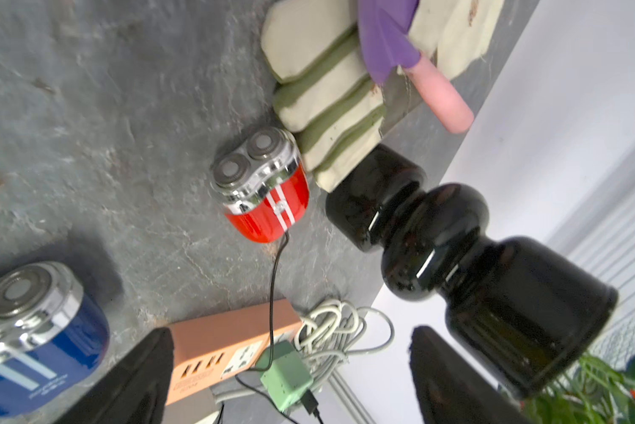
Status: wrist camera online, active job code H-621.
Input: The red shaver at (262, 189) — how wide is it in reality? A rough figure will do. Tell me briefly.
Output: roughly 5 cm
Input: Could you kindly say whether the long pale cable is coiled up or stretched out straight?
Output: Coiled up
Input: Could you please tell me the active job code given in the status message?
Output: The active job code is H-621.
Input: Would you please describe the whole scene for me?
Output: A grey, worn-looking surface holds a red shaver with a black cable, a blue shaver, and an orange power strip with a green adapter and a coiled pale cable. A glossy black, curvy vase-like object stands nearby, along with a purple item with a pink handle resting on pale green and cream pieces. Dark gripper fingers show at the bottom edge, and there are green leaves at the lower right.
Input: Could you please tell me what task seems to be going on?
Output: The gripper seems to be working with small electric shavers, one of which appears to be plugged in for charging.
